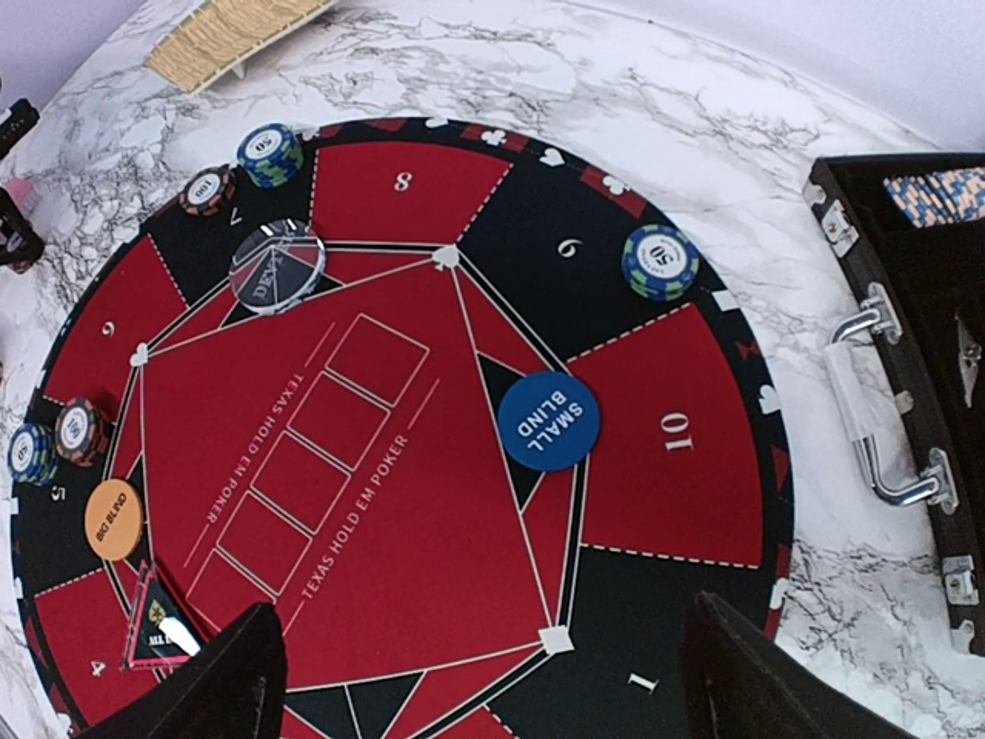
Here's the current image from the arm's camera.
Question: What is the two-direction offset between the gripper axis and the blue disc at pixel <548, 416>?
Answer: right by 3.2 cm, then down by 4.3 cm

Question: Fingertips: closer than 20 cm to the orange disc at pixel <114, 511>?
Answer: no

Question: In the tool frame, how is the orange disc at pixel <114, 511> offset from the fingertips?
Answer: left by 21.3 cm, then down by 9.9 cm, then forward by 12.8 cm

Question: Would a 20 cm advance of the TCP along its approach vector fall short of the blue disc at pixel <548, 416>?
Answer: no

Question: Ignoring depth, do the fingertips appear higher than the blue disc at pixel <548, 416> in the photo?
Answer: no

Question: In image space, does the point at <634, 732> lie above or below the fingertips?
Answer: below

